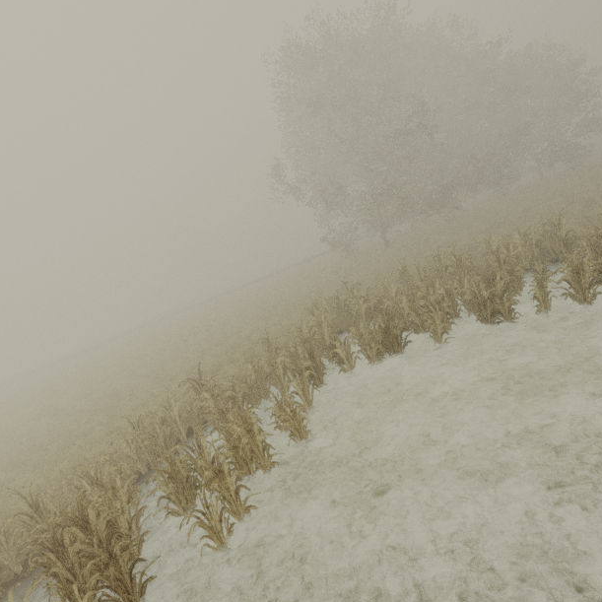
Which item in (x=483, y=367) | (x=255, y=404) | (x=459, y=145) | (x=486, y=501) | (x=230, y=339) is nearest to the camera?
(x=486, y=501)

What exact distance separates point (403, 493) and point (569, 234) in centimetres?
1296

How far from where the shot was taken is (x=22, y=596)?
20.9 feet

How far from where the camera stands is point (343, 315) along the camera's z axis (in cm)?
1395

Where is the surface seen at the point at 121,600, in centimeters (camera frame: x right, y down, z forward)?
(-323, 539, 572)

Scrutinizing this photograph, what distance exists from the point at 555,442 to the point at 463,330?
5073 mm

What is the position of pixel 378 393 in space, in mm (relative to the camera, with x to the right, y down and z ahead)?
(2246, 2676, 9183)

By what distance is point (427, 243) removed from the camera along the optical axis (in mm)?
22846

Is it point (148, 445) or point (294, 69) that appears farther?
point (294, 69)

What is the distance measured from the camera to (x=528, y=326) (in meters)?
9.37

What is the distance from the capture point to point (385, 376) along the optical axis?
32.3 ft

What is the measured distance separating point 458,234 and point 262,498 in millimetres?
21659

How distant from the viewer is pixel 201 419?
32.6 feet

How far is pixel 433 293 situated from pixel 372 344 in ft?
9.81

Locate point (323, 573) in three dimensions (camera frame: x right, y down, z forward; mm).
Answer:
(362, 4388, 5138)

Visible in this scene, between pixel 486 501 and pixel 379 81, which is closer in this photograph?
pixel 486 501

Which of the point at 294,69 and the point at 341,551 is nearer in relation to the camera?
the point at 341,551

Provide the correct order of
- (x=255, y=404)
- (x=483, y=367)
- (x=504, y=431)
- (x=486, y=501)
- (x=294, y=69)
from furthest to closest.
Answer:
(x=294, y=69), (x=255, y=404), (x=483, y=367), (x=504, y=431), (x=486, y=501)

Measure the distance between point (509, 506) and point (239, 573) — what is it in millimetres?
4634

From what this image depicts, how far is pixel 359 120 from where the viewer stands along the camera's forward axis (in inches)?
839

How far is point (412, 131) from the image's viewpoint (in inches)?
795

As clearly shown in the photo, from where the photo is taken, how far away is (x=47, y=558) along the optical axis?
17.5 ft
